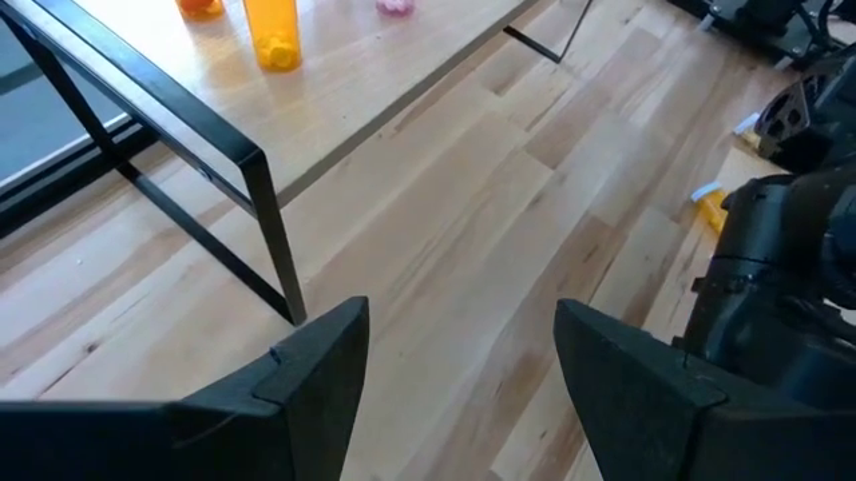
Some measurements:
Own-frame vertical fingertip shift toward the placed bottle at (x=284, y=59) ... Up
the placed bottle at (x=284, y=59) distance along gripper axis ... 0.14 meters
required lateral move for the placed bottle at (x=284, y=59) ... Left
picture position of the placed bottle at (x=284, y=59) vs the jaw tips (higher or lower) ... Higher
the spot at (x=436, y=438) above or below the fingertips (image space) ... Below
